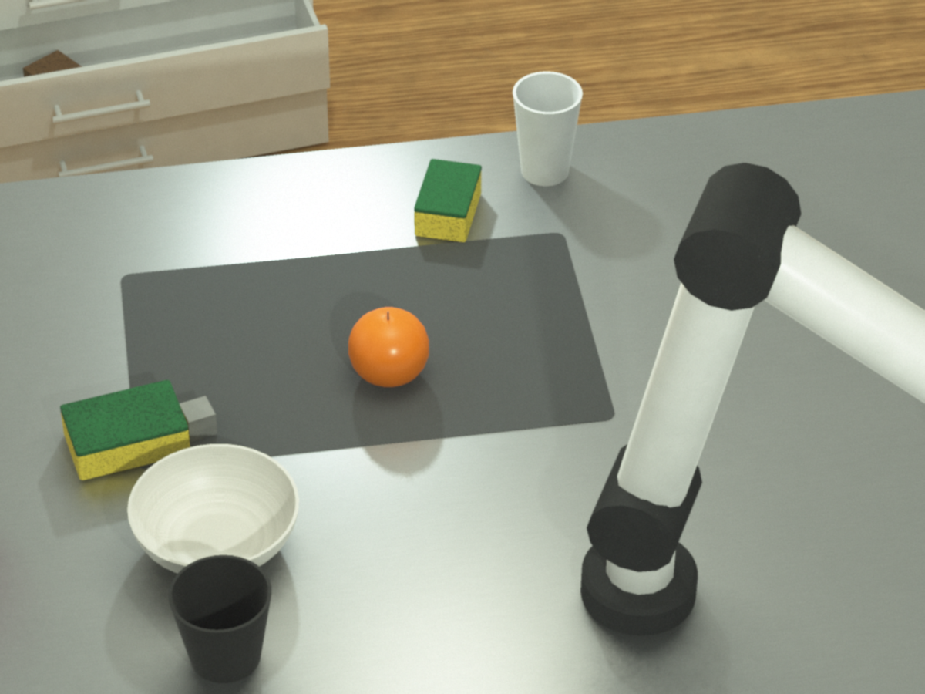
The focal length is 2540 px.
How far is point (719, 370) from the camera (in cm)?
208.9
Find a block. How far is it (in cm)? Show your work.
Pixel: (200, 418)
Edge pixels: (194, 399), (205, 437)
Size in pixels = √((205 − 194)² + (437 − 399)²) = 40 px
True size ≈ 3.8 cm
Distance = focal length × true size ÷ size in pixels = 2540 × 3.8 ÷ 40 = 241.3 cm
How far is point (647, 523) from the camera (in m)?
2.205
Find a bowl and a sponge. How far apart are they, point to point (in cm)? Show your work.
Bowl: pixel (213, 506), depth ≈ 240.9 cm
Sponge: pixel (124, 429), depth ≈ 243.6 cm
Difference in the image plane ≈ 11.3 cm
Depth difference = 243.6 − 240.9 = 2.7 cm
Distance = √(difference in the image plane² + depth difference²) = √(11.3² + 2.7²) = 11.6 cm
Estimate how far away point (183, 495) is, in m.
2.405
